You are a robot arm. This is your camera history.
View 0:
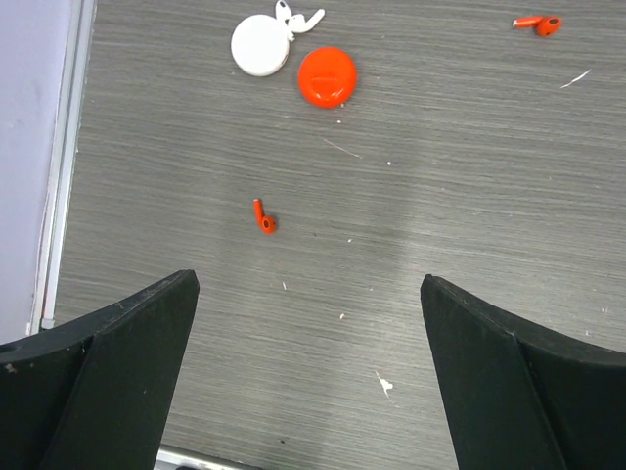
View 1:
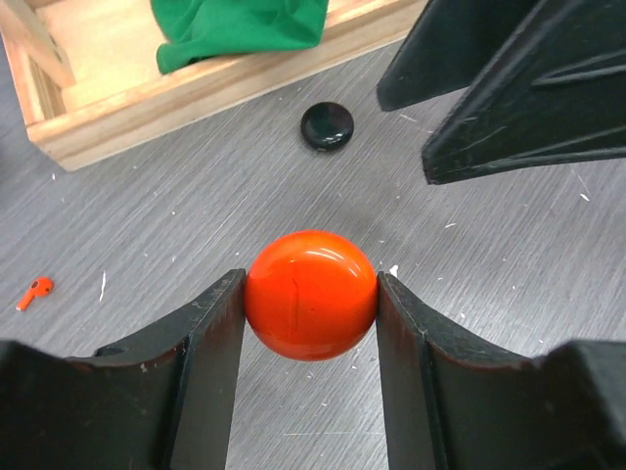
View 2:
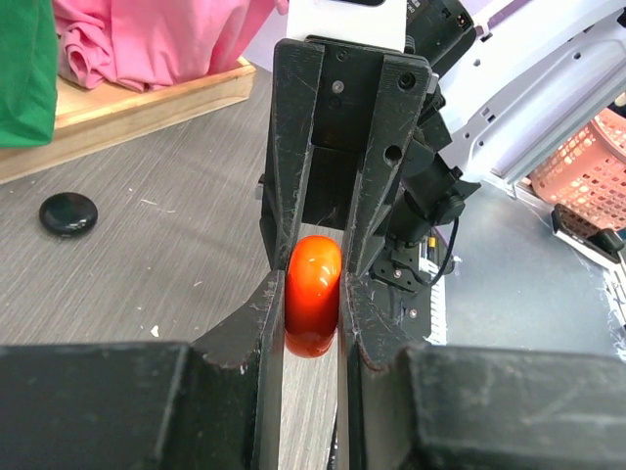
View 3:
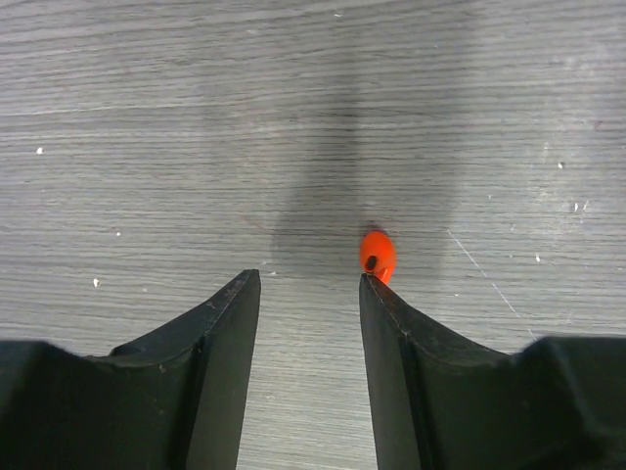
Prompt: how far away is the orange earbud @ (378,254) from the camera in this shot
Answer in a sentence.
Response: That's 14.4 centimeters.

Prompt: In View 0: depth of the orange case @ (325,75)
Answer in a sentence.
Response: The orange case @ (325,75) sits about 30.6 centimeters away.

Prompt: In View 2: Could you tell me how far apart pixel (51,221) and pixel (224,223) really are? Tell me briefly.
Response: 17.1 centimeters or so.

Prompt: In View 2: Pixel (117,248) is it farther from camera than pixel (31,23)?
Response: Yep

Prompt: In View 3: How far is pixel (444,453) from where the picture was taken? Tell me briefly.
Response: Around 6.3 centimeters.

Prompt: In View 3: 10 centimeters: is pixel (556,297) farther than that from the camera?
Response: Yep

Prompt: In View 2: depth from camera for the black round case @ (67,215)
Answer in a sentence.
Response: I'd say 36.3 centimeters.

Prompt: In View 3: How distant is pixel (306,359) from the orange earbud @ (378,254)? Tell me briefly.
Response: Somewhere around 7.2 centimeters.

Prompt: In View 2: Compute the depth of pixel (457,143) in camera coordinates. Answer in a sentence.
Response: It's 41.9 centimeters away.

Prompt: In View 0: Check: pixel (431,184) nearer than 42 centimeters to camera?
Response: Yep

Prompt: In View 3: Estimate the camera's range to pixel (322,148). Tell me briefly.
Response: 13.8 centimeters or so.

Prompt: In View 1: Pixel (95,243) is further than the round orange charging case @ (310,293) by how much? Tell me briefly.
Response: Approximately 19.7 centimeters.

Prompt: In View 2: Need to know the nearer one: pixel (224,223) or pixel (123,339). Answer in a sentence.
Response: Pixel (123,339) is in front.

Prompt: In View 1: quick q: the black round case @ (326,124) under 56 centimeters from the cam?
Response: Yep

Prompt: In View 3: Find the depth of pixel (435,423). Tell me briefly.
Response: 6.1 centimeters from the camera.

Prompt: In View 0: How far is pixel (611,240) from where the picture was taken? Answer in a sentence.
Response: I'd estimate 30.1 centimeters.

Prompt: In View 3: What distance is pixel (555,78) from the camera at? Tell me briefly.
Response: Looks like 11.6 centimeters.

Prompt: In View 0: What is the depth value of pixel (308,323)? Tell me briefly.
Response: Maybe 33.3 centimeters.

